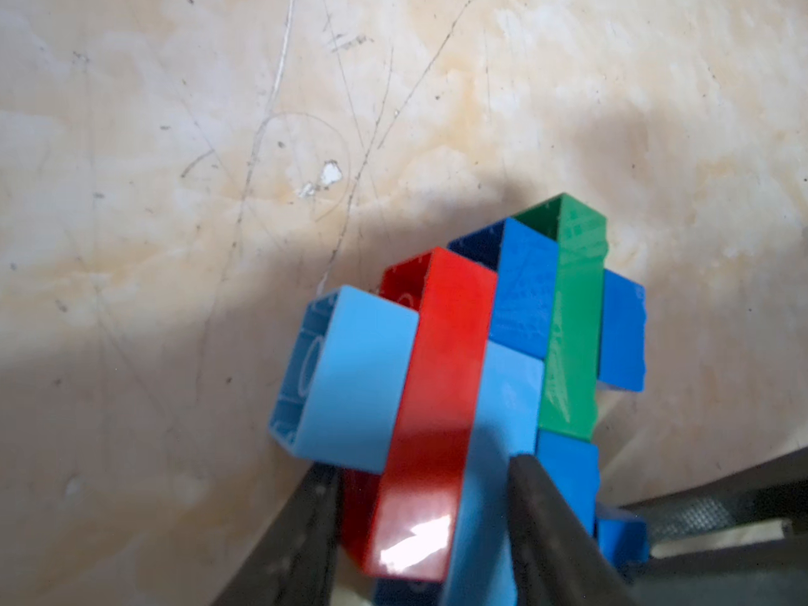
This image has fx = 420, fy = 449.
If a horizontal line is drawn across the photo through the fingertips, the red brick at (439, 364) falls above it.
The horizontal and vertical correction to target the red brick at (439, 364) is 0.4 cm to the right and 2.3 cm up.
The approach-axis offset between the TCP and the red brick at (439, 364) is 0.9 cm.
